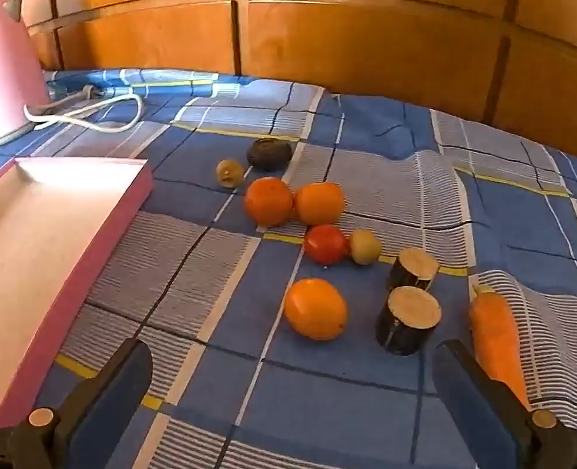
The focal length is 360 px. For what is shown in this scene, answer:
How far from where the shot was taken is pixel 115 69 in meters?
0.540

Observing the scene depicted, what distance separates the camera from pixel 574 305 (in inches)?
8.96

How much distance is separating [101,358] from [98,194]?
0.598ft

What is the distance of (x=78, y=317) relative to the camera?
0.215m

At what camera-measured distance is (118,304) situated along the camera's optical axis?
8.93 inches

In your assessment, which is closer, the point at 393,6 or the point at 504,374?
the point at 504,374

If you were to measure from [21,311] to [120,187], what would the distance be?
0.153 m

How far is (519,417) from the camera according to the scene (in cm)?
6.3

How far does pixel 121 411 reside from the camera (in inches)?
3.18

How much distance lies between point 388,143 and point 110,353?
1.152 ft

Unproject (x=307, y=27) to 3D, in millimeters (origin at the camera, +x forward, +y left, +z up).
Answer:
(458, -26, 297)

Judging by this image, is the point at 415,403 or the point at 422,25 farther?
the point at 422,25

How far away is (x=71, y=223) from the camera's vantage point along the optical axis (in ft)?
0.934

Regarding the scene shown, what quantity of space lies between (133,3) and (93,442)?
62.6 centimetres

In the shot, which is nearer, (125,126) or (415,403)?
(415,403)

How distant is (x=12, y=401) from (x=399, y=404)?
216mm

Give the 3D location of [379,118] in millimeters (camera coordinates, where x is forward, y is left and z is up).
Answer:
(429, -114, 146)

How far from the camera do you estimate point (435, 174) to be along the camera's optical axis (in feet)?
1.104

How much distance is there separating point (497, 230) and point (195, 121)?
37.1 cm

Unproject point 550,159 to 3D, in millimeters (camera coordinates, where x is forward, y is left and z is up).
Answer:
(390, -354, 102)

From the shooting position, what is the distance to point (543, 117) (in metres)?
0.438

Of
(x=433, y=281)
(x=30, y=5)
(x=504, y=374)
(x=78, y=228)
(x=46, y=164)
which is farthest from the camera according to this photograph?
(x=30, y=5)

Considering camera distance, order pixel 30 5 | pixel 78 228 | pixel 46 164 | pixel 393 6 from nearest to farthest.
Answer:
pixel 78 228 < pixel 46 164 < pixel 393 6 < pixel 30 5
